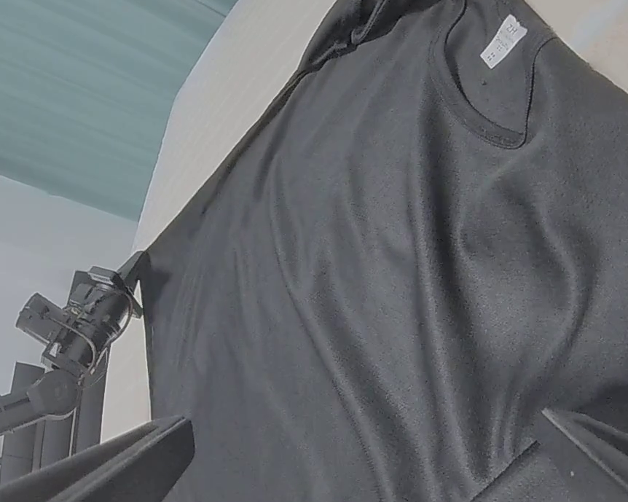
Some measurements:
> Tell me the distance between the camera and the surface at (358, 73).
0.297 m
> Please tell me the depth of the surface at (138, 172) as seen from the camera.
2.223 m
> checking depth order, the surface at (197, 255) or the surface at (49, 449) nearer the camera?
the surface at (197, 255)
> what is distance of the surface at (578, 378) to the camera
0.112 m
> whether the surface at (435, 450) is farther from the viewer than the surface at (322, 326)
no
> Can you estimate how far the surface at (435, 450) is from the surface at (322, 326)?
0.105 m
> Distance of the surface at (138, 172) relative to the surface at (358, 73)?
2.259 m
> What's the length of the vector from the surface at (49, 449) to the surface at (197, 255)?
1.996 m
